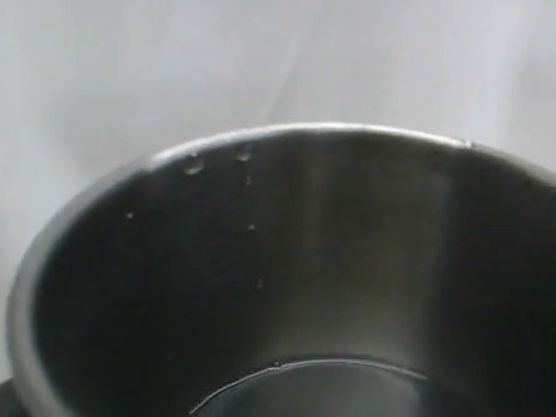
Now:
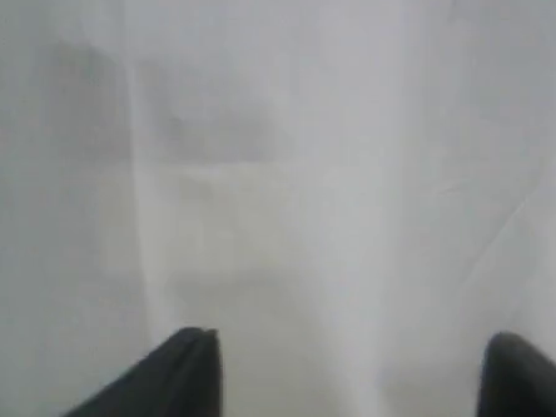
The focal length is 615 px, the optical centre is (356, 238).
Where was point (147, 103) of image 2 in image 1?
out of view
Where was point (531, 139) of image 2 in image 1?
out of view
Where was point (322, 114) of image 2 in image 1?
out of view
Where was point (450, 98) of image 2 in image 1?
out of view
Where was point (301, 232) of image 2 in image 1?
out of view
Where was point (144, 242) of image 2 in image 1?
out of view
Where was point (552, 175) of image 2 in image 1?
out of view
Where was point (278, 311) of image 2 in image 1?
out of view
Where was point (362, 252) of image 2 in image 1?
out of view
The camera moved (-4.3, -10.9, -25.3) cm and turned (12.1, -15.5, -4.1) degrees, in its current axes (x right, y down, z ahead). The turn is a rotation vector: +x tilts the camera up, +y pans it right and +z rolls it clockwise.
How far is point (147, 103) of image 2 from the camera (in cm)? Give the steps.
In image 1: out of view, so can't triangulate
Estimated depth ≈ 37.7 cm
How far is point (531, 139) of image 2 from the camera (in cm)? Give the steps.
In image 1: out of view, so can't triangulate
Estimated depth ≈ 40.7 cm
